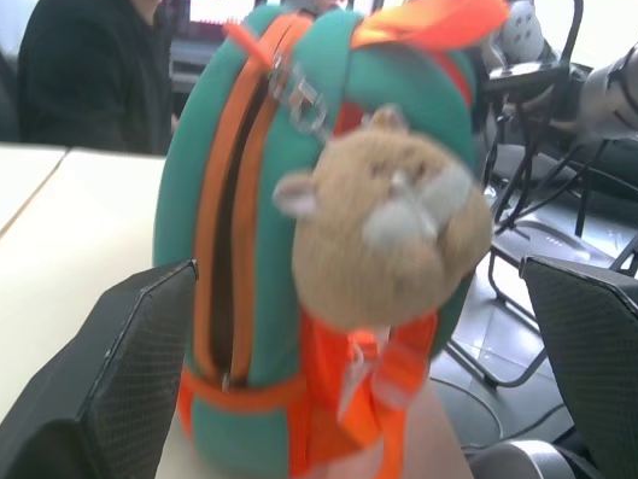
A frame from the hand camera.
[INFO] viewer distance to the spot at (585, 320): 8 centimeters.
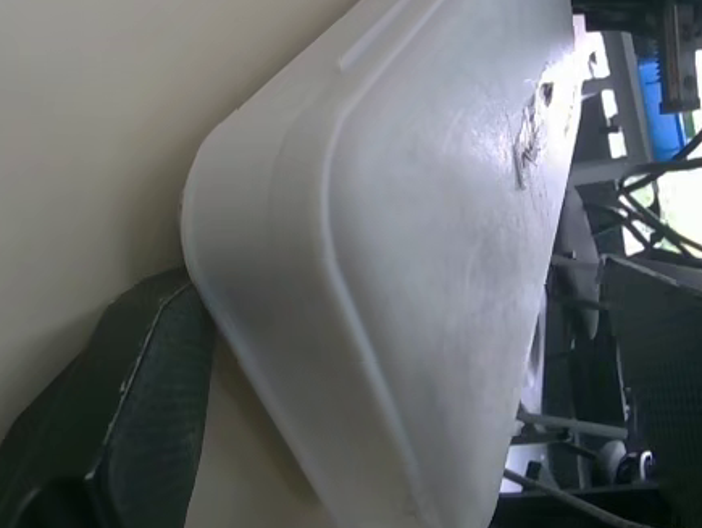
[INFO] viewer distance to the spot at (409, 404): 8 centimeters.
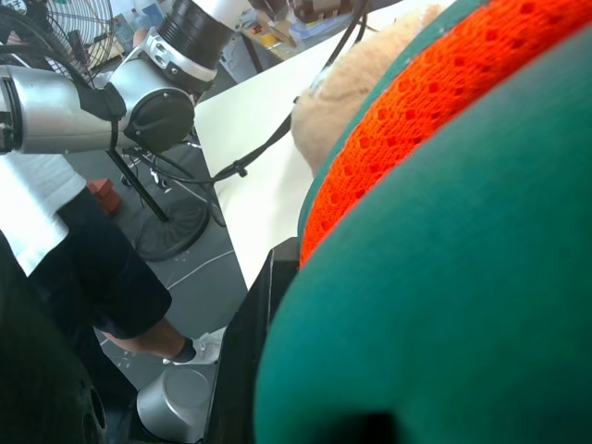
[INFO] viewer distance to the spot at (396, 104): 6 centimeters.
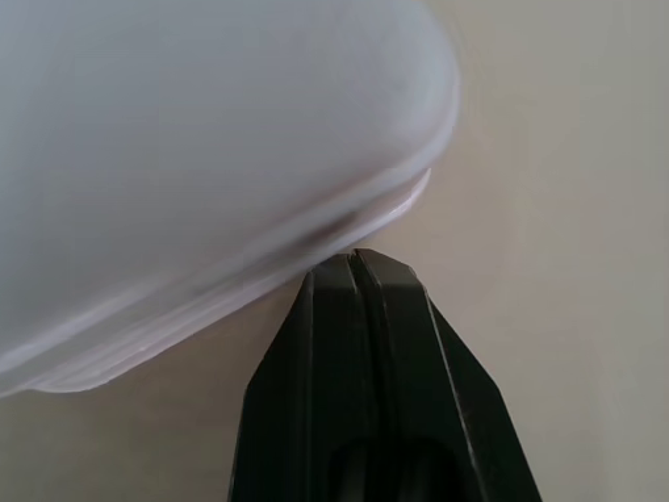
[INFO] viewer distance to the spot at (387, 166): 8 centimeters.
